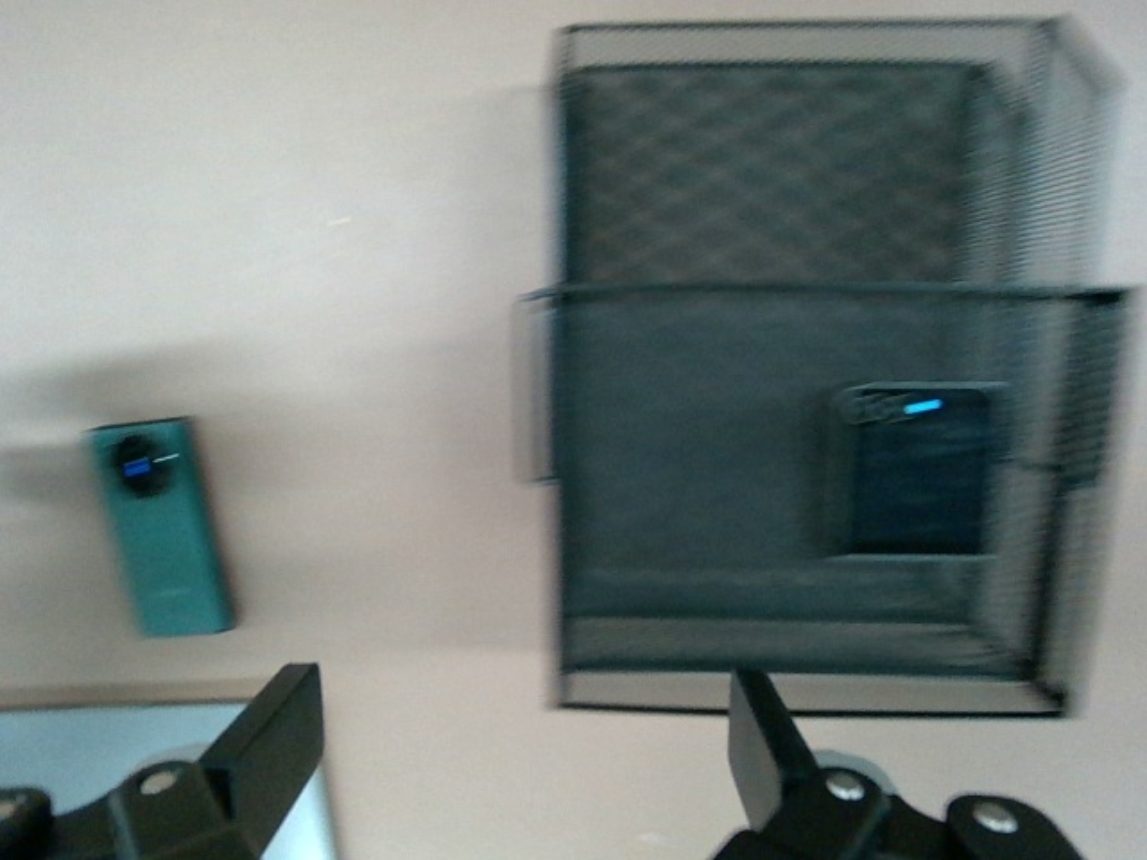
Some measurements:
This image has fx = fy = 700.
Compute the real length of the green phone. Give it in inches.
6.1 inches
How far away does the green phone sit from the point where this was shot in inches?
18.7 inches
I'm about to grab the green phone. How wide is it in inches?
2.7 inches
